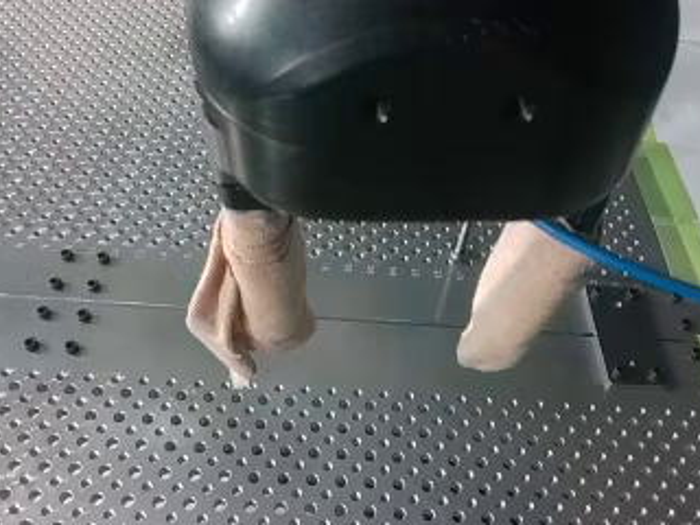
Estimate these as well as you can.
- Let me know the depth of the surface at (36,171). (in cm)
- Its depth is about 63.1 centimeters.
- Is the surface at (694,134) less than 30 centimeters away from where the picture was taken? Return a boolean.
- False
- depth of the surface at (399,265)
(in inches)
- It's 23.2 inches away.
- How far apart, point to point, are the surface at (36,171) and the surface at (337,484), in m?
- I'd say 0.410 meters.
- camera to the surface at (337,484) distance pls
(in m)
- I'd say 0.461 meters.
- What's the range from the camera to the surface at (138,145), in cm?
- It's about 66.5 centimeters away.
